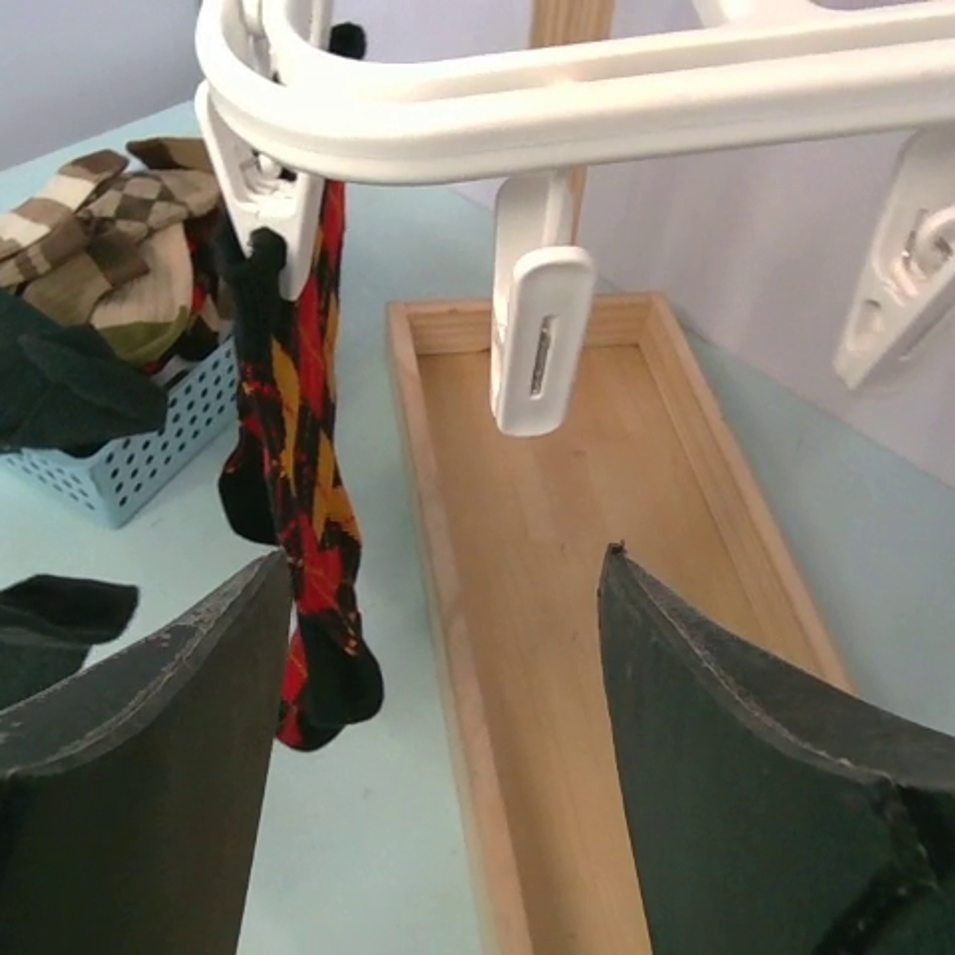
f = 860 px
If a spotlight crossed the photo starting at the left edge, would it light the clip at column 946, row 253 after or before lighting the centre?
Options: after | before
-> after
Scanning the image from left to right, is the clip passed before the argyle sock at column 285, row 329?
Options: no | yes
-> no
For a grab at the centre of this view, which way should the robot correct to get the argyle sock at column 285, row 329, right or left?
Options: right | left
-> left
